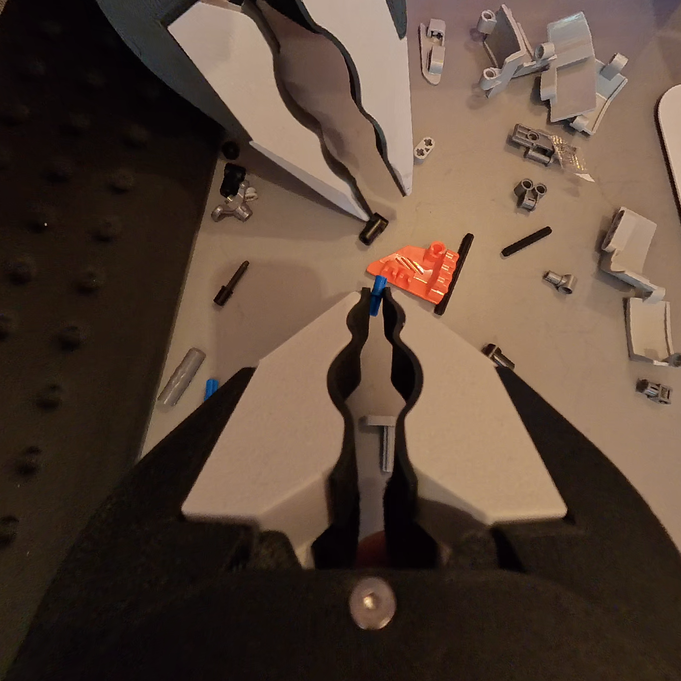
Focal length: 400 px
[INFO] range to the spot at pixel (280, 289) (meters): 0.187
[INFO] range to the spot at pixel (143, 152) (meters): 0.174
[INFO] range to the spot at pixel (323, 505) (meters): 0.071
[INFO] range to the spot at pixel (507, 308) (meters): 0.194
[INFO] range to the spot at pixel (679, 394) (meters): 0.191
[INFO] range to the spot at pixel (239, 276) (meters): 0.182
